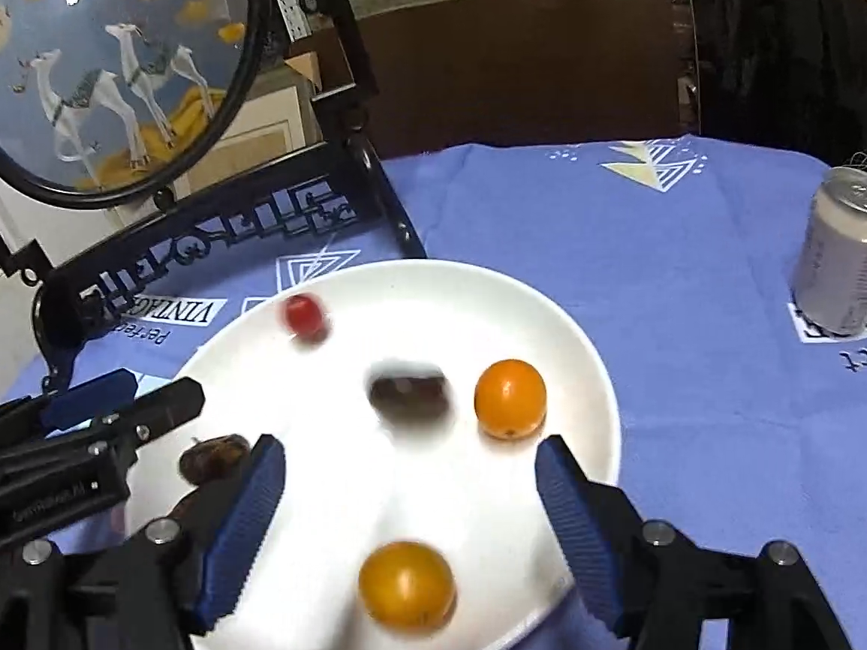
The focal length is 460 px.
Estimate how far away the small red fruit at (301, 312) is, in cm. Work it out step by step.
Actual size ≈ 3.4 cm
Edges: (293, 295), (316, 341)
Apparent size = sqrt((316 - 293)^2 + (341 - 295)^2) = 51 px
Distance from the camera = focal length * actual size / apparent size = 460 * 3.4 / 51 = 30.7 cm
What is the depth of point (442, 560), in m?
0.15
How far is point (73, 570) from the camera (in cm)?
6.2
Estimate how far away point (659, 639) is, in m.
0.05
